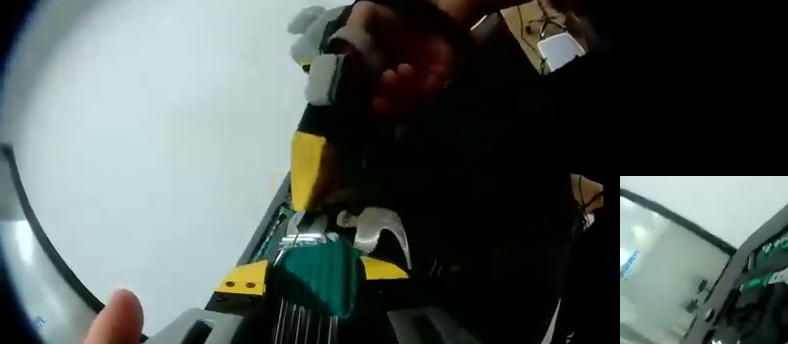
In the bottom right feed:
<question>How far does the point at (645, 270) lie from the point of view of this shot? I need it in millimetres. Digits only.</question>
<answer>875</answer>
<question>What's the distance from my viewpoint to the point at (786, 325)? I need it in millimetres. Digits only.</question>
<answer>125</answer>
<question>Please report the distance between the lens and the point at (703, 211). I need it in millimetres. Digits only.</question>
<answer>845</answer>
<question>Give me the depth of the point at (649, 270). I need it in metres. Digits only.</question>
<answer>0.881</answer>
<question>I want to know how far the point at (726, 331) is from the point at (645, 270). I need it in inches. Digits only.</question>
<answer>29.4</answer>
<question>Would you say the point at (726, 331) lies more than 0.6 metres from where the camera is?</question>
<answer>no</answer>
